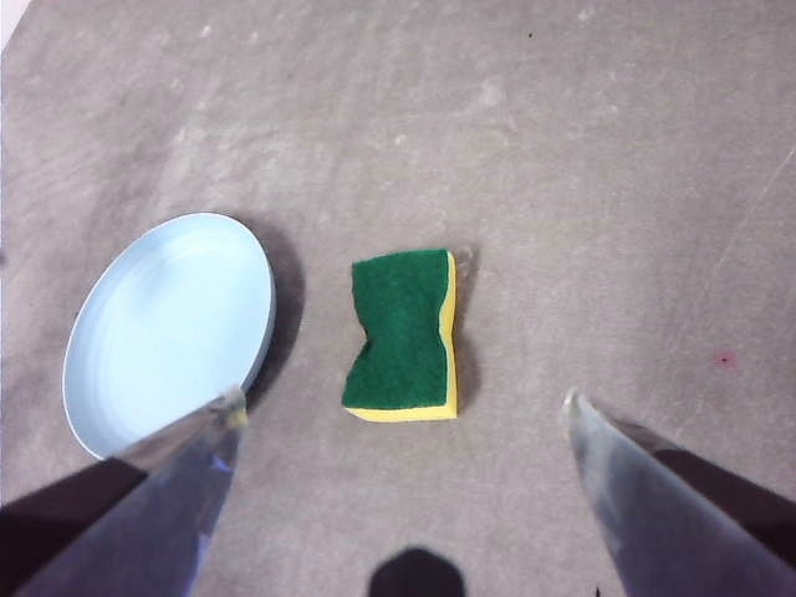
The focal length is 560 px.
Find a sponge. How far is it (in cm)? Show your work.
Pixel: (402, 376)
Edge pixels: (399, 253), (399, 421)
Apparent size = 421 - 253 = 168 px
Physical size: about 10.3 cm
Distance = focal length * physical size / apparent size = 560 * 10.3 / 168 = 34.3 cm
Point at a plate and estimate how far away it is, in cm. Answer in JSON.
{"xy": [172, 328], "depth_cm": 45.4}
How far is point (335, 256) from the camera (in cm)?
42.0
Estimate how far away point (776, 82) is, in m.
0.330
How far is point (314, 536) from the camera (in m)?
0.344
